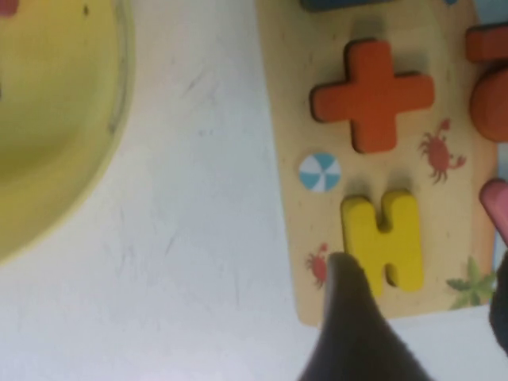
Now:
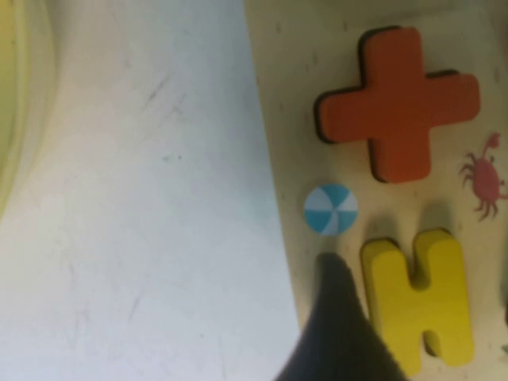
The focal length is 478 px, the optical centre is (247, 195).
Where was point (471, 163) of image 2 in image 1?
[428, 141]
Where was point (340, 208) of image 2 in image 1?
[327, 171]
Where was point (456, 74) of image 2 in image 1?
[417, 74]
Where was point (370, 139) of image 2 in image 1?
[351, 120]
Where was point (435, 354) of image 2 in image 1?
[394, 284]
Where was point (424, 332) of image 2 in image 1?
[386, 266]
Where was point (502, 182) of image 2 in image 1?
[451, 156]
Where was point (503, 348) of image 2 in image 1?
[447, 281]
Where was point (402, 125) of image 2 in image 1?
[375, 111]
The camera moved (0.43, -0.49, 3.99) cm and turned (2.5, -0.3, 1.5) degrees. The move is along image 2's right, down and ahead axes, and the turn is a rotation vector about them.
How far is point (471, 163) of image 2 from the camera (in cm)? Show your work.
Match in image 1: (428, 141)
Lens distortion: small
Corrected for the turn = (428, 141) rotated by (-2.5, 0.3, -1.5) degrees = (429, 157)
Shift in x = 429 - 471 = -42 px
Pixels from centre = 429 - 247 = 182 px
Depth = (focal length * move right - pixels from centre * move ahead) / shift = (478 * 0.43 - 182 * 3.99) / (-42) = (205.54 - 726.18) / (-42) = -520.64 / (-42) = 12.4 cm
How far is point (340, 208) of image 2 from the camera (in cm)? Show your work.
Match in image 1: (327, 171)
Lens distortion: small
Corrected for the turn = (327, 171) rotated by (-2.5, 0.3, -1.5) degrees = (329, 190)
Shift in y = 190 - 208 = -18 px
Pixels from centre = 190 - 195 = -5 px
Depth = (focal length * move down - pixels from centre * move ahead) / shift = (478 * (-0.49) - (-5) * 3.99) / (-18) = (-234.22 - (-19.95)) / (-18) = -214.27 / (-18) = 11.9 cm
